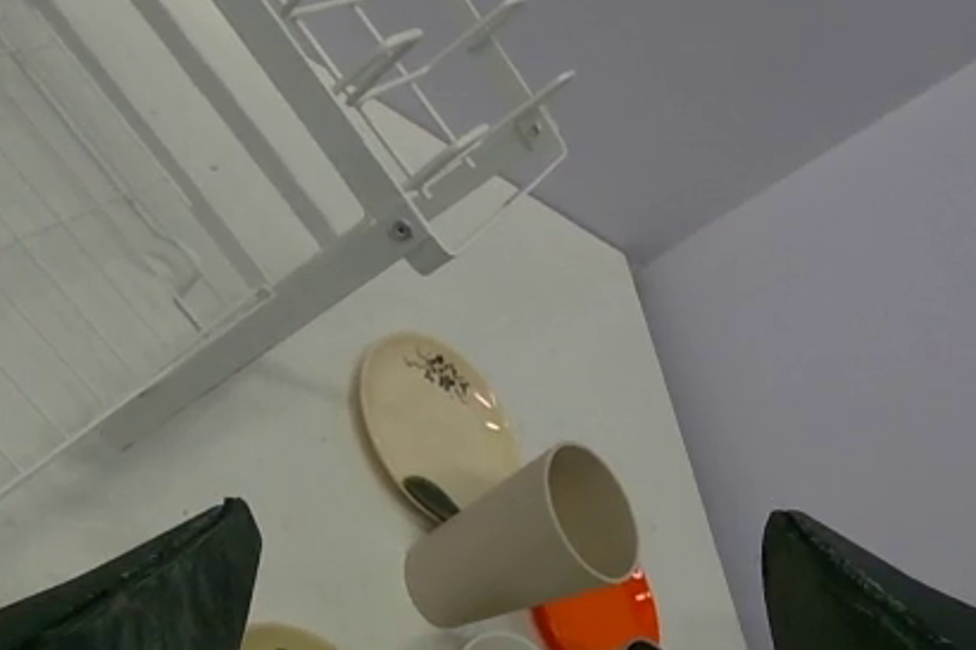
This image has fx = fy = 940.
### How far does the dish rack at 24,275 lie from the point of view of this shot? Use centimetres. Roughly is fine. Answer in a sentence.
In camera coordinates, the dish rack at 24,275 has a depth of 46 cm.

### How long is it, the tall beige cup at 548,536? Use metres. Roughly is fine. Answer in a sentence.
Along its longest axis, the tall beige cup at 548,536 measures 0.14 m.

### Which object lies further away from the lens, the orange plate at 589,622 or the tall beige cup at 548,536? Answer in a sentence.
Of the orange plate at 589,622 and the tall beige cup at 548,536, the one sitting further away is the orange plate.

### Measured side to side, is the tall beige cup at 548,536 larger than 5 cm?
yes

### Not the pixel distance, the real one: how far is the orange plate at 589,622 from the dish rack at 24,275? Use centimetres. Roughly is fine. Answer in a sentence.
The segment joining the orange plate at 589,622 and the dish rack at 24,275 has a length of 44 cm.

